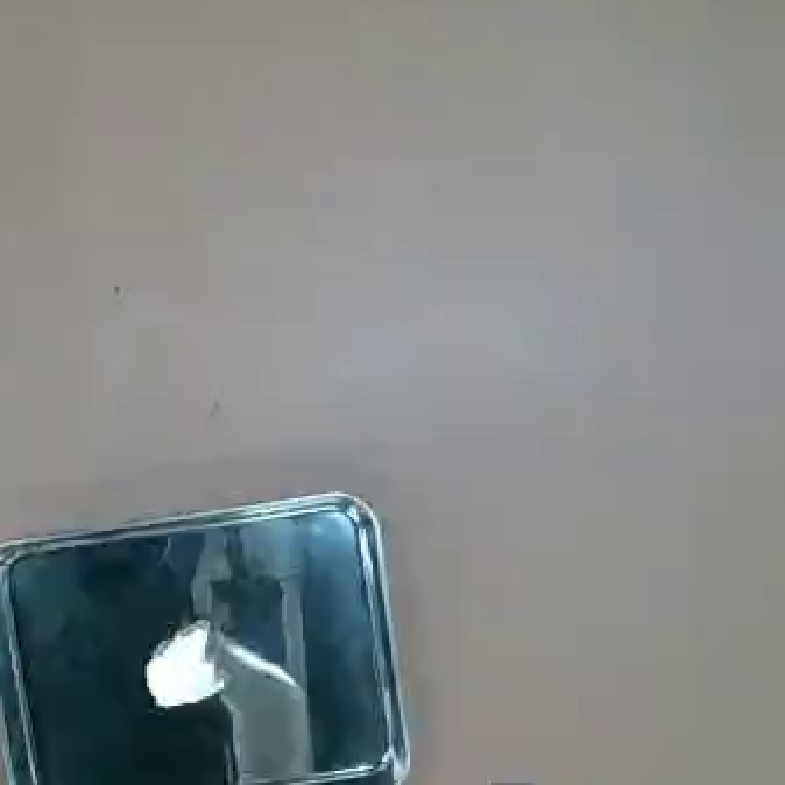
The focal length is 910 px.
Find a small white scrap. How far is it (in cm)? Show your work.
Pixel: (182, 676)
Opposite edges: (175, 634), (189, 705)
Apparent size = sqrt((189 - 175)^2 + (705 - 634)^2) = 72 px
True size ≈ 4.8 cm
Distance = focal length * true size / apparent size = 910 * 4.8 / 72 = 60.7 cm
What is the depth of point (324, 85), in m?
0.59
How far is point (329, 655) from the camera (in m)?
0.60
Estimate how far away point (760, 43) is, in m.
0.59
